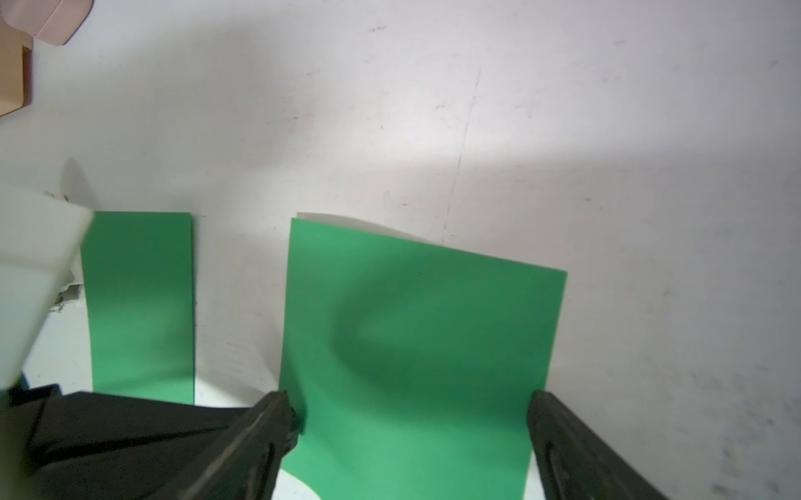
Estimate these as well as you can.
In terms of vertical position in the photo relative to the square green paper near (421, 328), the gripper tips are further down.
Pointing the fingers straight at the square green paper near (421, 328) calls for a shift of 0.006 meters right and 0.011 meters up.
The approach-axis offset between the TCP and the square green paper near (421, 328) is 0.025 meters.
